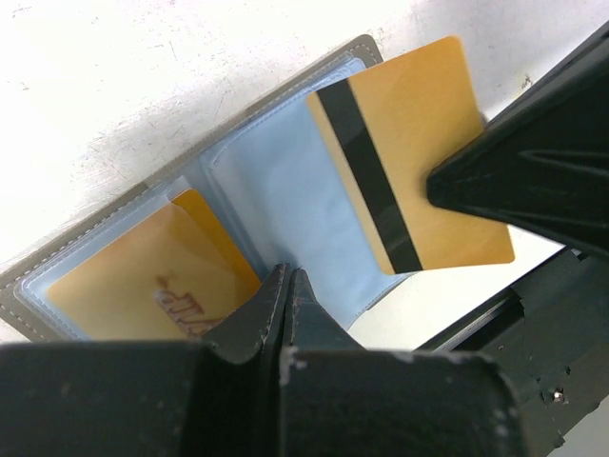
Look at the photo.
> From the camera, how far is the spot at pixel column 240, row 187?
approx. 13.3 cm
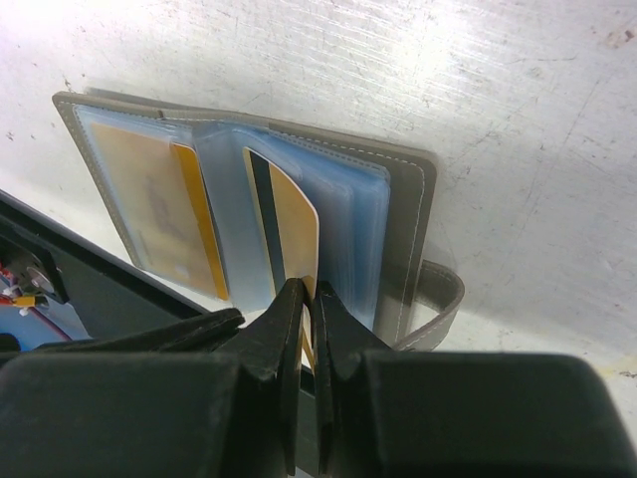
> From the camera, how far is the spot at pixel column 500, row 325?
approx. 13.9 cm
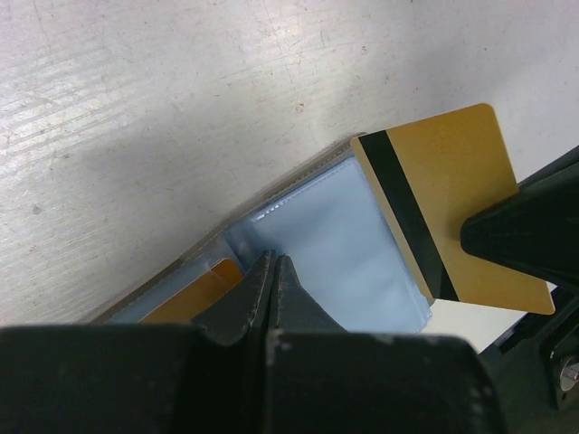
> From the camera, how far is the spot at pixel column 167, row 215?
approx. 13.5 cm
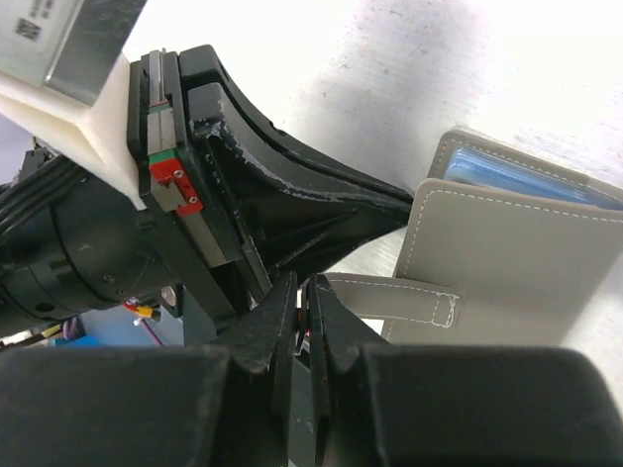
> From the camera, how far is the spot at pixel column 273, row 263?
approx. 16.7 cm
